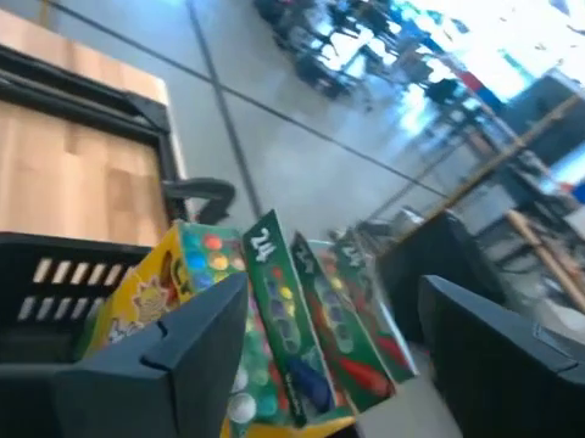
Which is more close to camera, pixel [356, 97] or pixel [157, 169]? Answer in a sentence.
Pixel [157, 169] is nearer the lens.
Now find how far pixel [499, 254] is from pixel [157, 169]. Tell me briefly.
Around 273 cm.
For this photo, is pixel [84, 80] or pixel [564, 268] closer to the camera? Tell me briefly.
Should be pixel [84, 80].
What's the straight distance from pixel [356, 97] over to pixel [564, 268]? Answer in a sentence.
They're about 342 cm apart.
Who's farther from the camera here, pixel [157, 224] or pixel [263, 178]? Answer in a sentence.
The more distant is pixel [263, 178].
